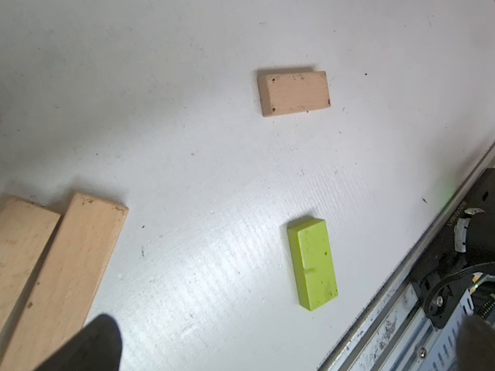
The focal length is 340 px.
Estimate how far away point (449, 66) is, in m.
0.404
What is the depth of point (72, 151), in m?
0.193
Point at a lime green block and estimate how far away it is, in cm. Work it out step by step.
Position in the image: (309, 234)
Endpoints: (305, 221), (320, 305)
Span in the image = √((320 - 305)² + (305 - 221)²) = 85 px
Physical span ≈ 6.2 cm
Depth = focal length · physical span / span in the image = 340 · 6.2 / 85 = 24.8 cm
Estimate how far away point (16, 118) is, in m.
0.180
